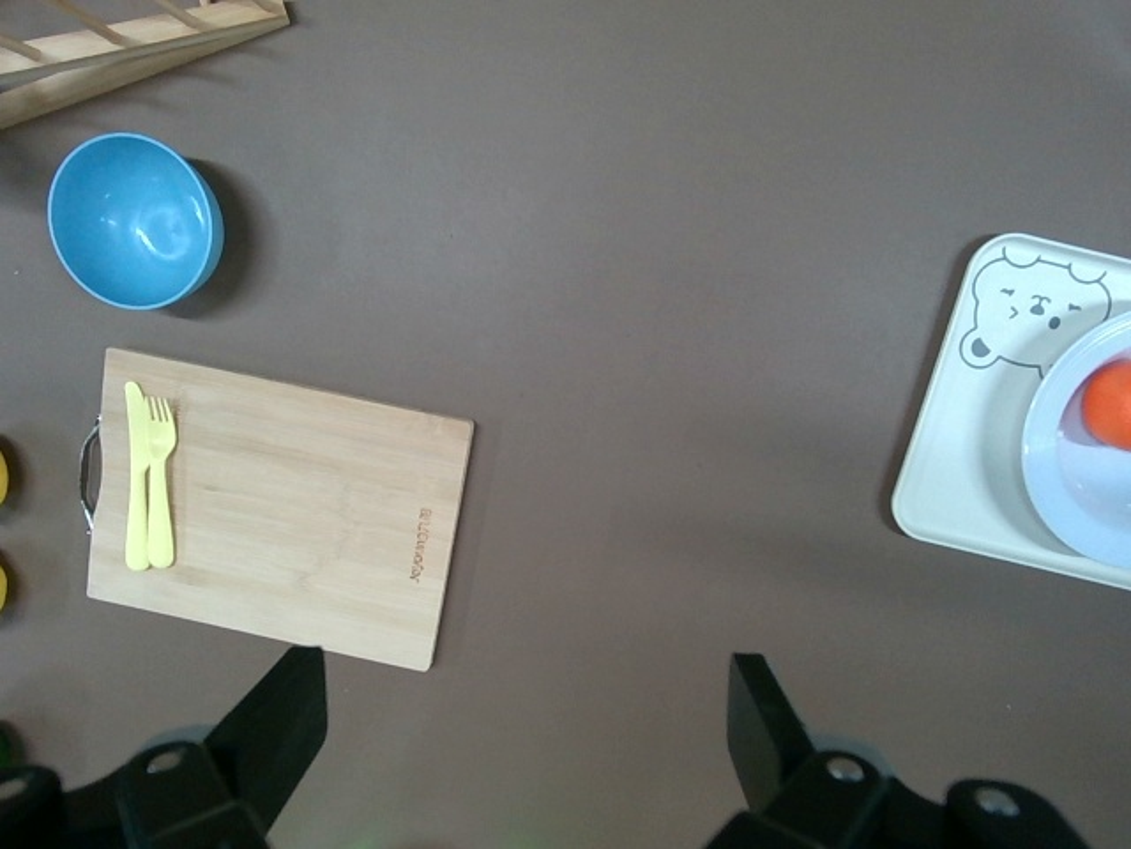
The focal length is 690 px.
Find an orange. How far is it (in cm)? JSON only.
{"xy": [1105, 405], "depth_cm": 55.1}
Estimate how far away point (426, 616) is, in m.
0.627
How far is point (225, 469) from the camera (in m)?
0.611
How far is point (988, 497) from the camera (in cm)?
59.4
